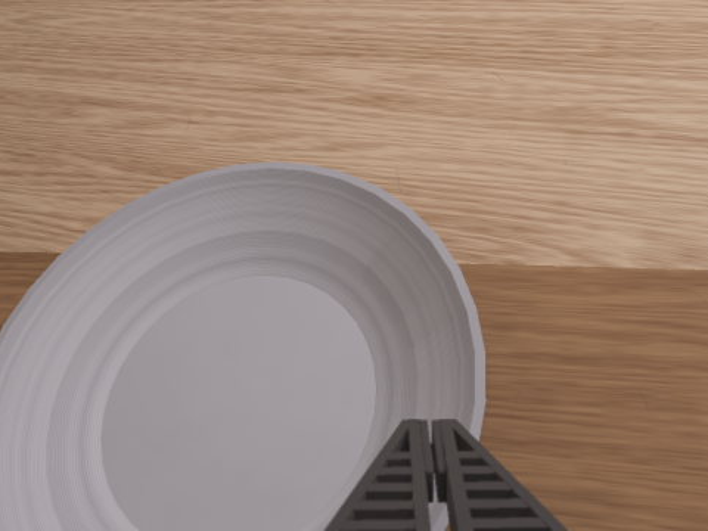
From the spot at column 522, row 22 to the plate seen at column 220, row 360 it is 19.5 cm.
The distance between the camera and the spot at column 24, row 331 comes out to 25.2 cm.
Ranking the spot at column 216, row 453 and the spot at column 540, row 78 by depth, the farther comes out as the spot at column 540, row 78.
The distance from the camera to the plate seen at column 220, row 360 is 24.6 cm.
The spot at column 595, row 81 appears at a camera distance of 27.4 cm.
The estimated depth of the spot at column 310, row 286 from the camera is 25.2 cm.
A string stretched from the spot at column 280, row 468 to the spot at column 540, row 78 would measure 18.6 cm.
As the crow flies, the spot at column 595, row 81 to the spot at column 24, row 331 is 23.8 cm.
